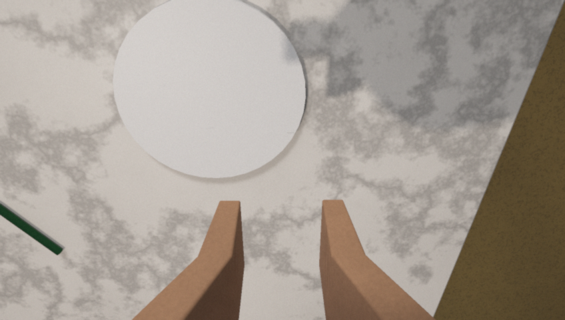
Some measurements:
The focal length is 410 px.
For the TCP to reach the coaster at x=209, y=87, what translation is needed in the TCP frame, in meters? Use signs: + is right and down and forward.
(-0.032, -0.008, 0.092)
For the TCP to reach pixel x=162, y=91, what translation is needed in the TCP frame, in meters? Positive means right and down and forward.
(-0.052, -0.007, 0.091)
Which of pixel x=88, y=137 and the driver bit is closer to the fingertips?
pixel x=88, y=137
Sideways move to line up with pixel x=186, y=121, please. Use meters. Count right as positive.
-0.044
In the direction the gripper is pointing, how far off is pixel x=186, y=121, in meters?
0.091
